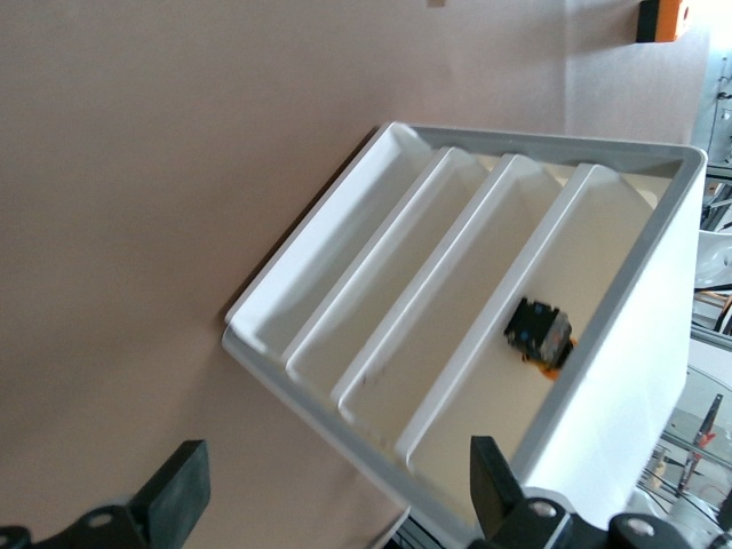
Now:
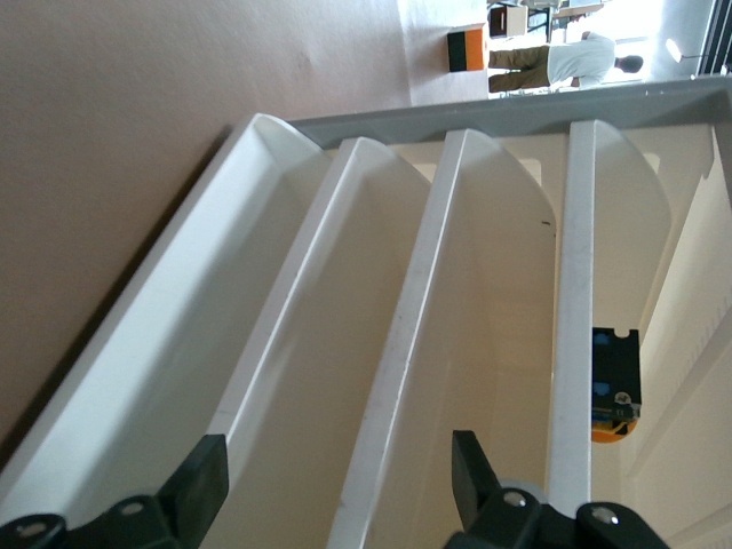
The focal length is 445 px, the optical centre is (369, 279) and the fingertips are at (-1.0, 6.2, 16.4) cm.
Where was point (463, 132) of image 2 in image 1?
[513, 156]
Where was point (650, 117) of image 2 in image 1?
[638, 168]
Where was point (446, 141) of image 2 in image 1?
[501, 160]
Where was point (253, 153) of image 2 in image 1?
[388, 145]
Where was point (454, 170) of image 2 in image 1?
[494, 183]
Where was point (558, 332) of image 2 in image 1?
[493, 295]
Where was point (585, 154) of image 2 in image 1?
[575, 188]
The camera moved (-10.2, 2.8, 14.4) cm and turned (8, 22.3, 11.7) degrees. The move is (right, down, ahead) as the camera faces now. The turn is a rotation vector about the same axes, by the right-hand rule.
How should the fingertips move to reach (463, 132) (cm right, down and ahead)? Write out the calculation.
Match in image 1: (513, 156)
Lens distortion: small
With the camera's turn undone = (513, 156) rotated by (-8, -22.3, -11.7) degrees = (315, 217)
Shift in x = 315 − 463 = -148 px
Pixels from centre = 315 − 369 = -54 px
Depth = (focal length × move right − pixels from centre × move ahead) / shift = (445 × (-10.2) − (-54) × 14.4) / (-148) = (-4539 − (-777.6)) / (-148) = -3761.4 / (-148) = 25.4 cm
Right of the camera = (x − centre x) × depth / focal length = (463 − 369) × 25.4 / 445 = 5.4 cm
Down from the camera = (y − centre y) × depth / focal length = (132 − 279) × 25.4 / 445 = -8.4 cm
From the fingertips = (right, down, depth) − fingertips = (5.4, -8.4, 25.4) − (-1.0, 6.2, 16.4) = (6.4, -14.6, 9.0) cm
Between the fingers? no
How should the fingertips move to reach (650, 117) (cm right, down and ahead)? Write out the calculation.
Match in image 1: (638, 168)
Lens distortion: small
With the camera's turn undone = (638, 168) rotated by (-8, -22.3, -11.7) degrees = (418, 214)
Shift in x = 418 − 650 = -232 px
Pixels from centre = 418 − 369 = 49 px
Depth = (focal length × move right − pixels from centre × move ahead) / shift = (445 × (-10.2) − 49 × 14.4) / (-232) = (-4539 − 705.6) / (-232) = -5244.6 / (-232) = 22.6 cm
Right of the camera ≈ 14.4 cm
Down from the camera ≈ -8.4 cm
From the fingertips = (right, down, depth) − fingertips = (14.4, -8.4, 22.6) − (-1.0, 6.2, 16.4) = (15.4, -14.6, 6.2) cm
Between the fingers? no
